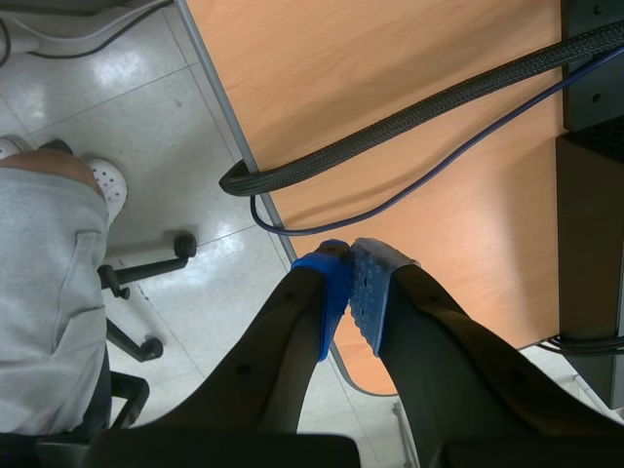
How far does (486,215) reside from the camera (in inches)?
13.22

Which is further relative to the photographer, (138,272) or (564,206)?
(138,272)

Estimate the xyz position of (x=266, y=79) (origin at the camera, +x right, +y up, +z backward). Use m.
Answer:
(-0.034, 0.114, -0.270)

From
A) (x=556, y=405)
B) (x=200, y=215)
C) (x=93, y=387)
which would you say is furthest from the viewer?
(x=200, y=215)

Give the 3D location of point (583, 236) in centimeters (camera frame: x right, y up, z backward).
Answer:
(21.7, 0.4, -30.7)

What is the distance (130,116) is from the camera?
96.9 centimetres

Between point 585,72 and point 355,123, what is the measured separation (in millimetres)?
167

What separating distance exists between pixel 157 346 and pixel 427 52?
50.67 inches

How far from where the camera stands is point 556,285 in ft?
1.241

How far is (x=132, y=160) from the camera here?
1.022 metres

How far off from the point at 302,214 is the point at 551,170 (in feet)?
0.689

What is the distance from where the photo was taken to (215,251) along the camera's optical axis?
1.172 meters

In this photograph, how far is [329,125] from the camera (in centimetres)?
28.9

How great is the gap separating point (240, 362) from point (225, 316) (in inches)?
50.50

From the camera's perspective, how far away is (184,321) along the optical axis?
1294 mm

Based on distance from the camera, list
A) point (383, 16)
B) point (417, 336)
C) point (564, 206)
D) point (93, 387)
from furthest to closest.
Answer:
1. point (93, 387)
2. point (564, 206)
3. point (383, 16)
4. point (417, 336)

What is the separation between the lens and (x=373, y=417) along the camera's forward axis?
159.5cm

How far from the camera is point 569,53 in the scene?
0.793 ft

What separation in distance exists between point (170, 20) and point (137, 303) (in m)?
0.839

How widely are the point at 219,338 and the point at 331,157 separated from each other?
3.928ft

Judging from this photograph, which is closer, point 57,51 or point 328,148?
point 328,148

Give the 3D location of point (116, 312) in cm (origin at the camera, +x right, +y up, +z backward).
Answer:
(-65.4, -23.6, -125.6)

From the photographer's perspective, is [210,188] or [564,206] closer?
[564,206]
